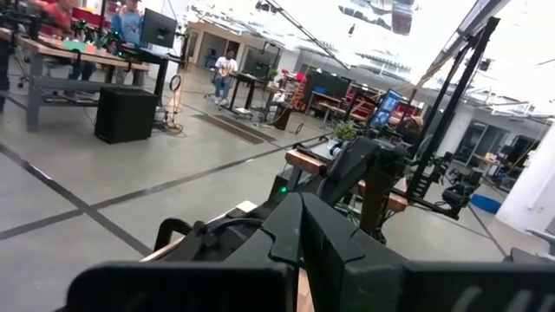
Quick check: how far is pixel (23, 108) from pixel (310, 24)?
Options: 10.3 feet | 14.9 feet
14.9 feet
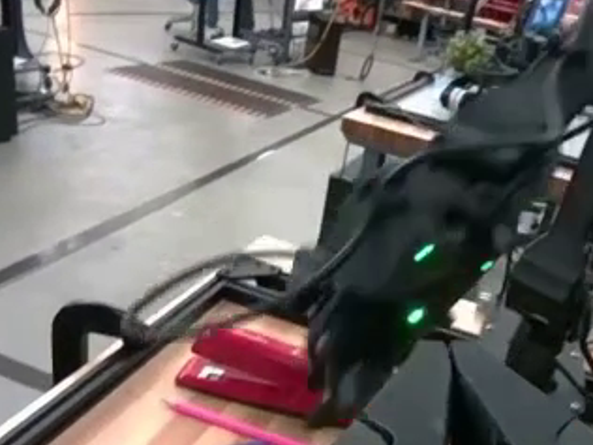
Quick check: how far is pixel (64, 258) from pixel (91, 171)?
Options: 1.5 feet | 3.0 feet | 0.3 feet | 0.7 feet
3.0 feet
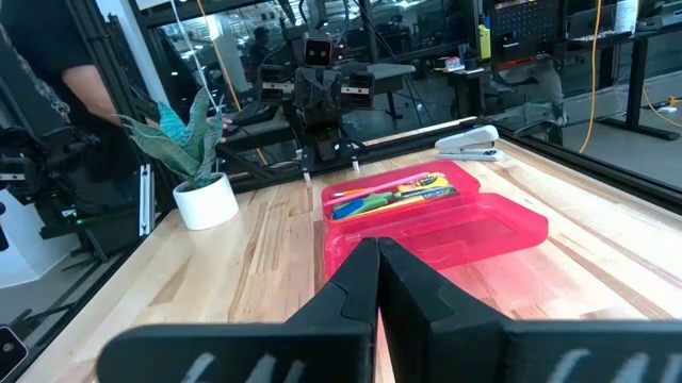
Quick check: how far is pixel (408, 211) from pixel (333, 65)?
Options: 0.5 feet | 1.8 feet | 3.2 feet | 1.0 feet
1.0 feet
